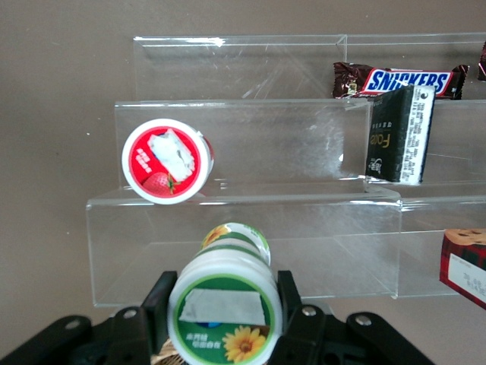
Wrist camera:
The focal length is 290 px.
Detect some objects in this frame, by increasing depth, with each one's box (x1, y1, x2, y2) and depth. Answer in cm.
- white red jar: [122, 119, 213, 205]; 18.3 cm
- red cookie box: [440, 229, 486, 309]; 19.6 cm
- clear acrylic display stand: [87, 33, 486, 306]; 27.4 cm
- Snickers bar: [333, 62, 469, 100]; 31.2 cm

